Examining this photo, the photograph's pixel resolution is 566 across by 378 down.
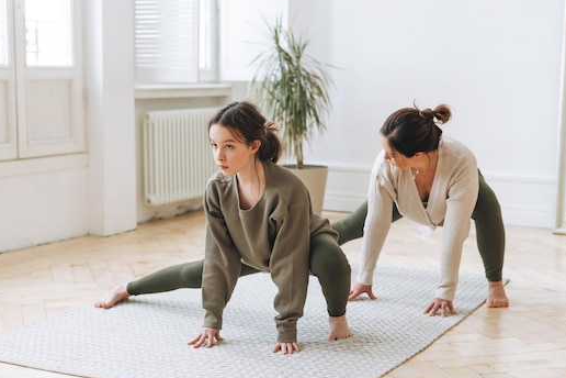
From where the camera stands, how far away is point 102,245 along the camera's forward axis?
429 centimetres

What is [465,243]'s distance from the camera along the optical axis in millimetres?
4459

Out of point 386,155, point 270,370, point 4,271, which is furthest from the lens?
point 4,271

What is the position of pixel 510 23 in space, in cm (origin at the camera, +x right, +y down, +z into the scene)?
(130, -94, 492)

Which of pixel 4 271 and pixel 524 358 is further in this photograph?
pixel 4 271

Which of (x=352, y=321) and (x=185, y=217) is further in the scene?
(x=185, y=217)

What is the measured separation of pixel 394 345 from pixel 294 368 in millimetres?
394

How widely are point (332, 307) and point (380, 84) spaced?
2842 millimetres

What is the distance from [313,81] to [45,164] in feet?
5.28

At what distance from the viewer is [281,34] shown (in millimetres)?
5296

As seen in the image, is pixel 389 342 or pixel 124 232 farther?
pixel 124 232

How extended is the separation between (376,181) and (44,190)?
76.5 inches

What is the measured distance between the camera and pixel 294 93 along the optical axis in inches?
192

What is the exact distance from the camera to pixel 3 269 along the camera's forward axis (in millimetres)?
3733

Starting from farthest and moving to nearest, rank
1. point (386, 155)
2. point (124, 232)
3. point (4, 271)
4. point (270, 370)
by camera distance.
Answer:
point (124, 232), point (4, 271), point (386, 155), point (270, 370)

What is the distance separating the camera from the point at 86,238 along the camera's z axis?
4.47 meters

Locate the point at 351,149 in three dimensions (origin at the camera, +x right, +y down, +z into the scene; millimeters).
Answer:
(432, -245, 5462)

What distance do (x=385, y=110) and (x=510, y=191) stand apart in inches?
35.6

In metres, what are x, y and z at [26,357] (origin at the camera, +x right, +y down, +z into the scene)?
(-0.74, 0.49, 2.54)

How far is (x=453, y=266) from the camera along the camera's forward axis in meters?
2.96

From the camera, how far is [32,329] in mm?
2829

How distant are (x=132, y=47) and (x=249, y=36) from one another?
37.3 inches

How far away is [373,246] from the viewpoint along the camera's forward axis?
3.13 meters
